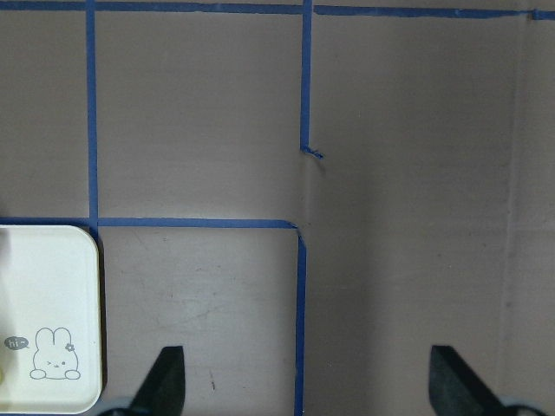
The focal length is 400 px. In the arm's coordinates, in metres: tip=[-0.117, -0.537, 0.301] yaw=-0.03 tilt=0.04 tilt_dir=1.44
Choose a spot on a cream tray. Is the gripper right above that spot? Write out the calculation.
Cream tray: pixel (42, 286)
Where the gripper would land: (289, 241)
Error right in the image ≈ -0.287 m
Error up in the image ≈ -0.049 m
Image right, in the arm's axes = (cos(yaw), sin(yaw)) = (cos(-0.03), sin(-0.03)) = (1.000, -0.030)
Image up, in the arm's axes = (-sin(yaw), cos(yaw)) = (0.030, 1.000)
Move = error right × image right + error up × image up = -0.287 × (1.000, -0.030) + (-0.049) × (0.030, 1.000) = (-0.288, -0.040) m
Target = tip + move = (-0.117, -0.537) + (-0.288, -0.040) = (-0.405, -0.577) m
Length of the move = √((-0.288)² + (-0.040)²) = 0.291 m
Lined up (within 0.02 m)? 0.291 ≥ 0.02, so no
